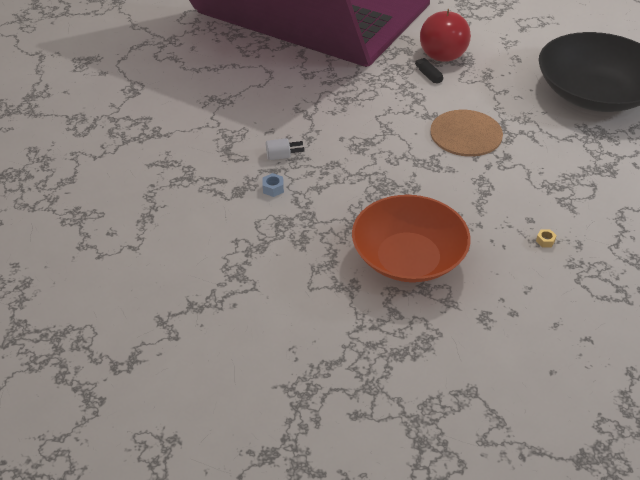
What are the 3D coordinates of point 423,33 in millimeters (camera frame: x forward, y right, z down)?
(1171, 150, -299)

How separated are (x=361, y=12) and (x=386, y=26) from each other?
0.180ft

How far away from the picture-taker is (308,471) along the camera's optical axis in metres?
0.738

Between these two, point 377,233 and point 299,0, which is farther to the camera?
point 299,0

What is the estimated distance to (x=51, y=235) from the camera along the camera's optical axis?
953 millimetres

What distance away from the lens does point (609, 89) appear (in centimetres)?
114.1

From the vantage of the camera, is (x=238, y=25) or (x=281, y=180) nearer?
(x=281, y=180)

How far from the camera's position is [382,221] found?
0.941 metres

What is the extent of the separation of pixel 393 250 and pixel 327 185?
0.138 metres

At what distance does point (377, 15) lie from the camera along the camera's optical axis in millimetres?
1269

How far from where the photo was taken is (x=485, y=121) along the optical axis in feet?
3.583

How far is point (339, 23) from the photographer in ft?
3.637

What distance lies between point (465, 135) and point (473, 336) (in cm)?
33.1

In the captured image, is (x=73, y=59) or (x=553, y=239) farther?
(x=73, y=59)

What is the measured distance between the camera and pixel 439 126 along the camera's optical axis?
108.5cm

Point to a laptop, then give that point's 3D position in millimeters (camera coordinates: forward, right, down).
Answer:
(323, 23), at (1131, 5, -303)

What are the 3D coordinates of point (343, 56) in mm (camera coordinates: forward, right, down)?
(1197, 35, -271)

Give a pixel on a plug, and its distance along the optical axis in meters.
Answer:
(429, 70), 1.160 meters

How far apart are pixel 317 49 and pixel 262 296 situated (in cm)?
48.5
